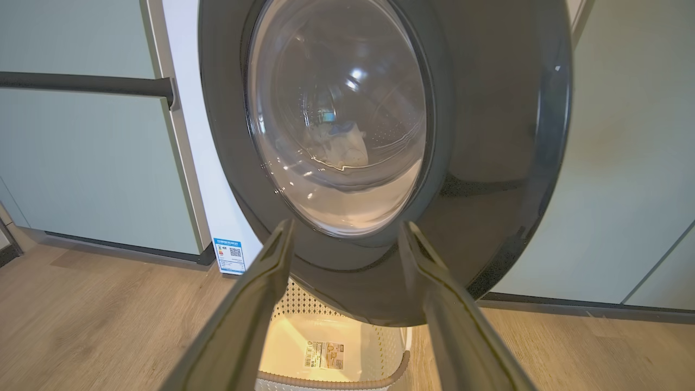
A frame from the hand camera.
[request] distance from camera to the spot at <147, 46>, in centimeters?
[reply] The spot at <147, 46> sits about 41.5 cm away.
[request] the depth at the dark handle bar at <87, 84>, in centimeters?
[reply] I'd say 46.5 cm.
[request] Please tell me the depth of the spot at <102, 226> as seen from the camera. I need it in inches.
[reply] The spot at <102, 226> sits about 25.8 in away.
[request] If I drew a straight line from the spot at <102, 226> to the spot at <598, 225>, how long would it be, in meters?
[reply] Approximately 1.133 m.
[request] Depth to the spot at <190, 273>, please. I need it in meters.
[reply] That's 0.727 m.
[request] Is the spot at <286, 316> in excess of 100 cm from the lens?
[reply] no
